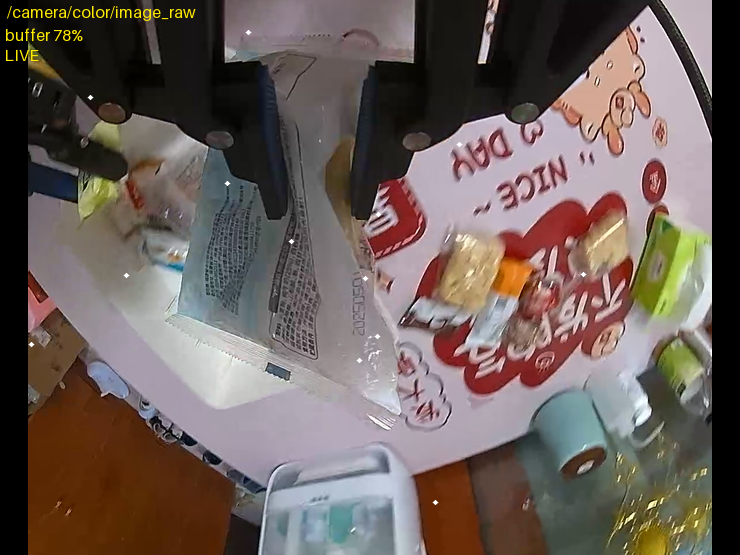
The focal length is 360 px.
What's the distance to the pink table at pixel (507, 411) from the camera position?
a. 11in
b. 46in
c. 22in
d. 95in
c
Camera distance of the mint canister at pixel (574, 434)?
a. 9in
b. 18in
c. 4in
b
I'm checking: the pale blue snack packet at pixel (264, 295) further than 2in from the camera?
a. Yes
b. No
a
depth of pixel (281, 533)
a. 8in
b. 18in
b
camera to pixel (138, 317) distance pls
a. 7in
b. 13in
b
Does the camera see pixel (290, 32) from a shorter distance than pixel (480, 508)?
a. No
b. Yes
b
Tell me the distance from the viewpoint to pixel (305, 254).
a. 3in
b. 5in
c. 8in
b
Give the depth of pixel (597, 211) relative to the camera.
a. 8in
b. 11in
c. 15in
c
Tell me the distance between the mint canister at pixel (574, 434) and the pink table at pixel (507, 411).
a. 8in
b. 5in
b
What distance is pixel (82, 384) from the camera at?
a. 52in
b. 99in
a
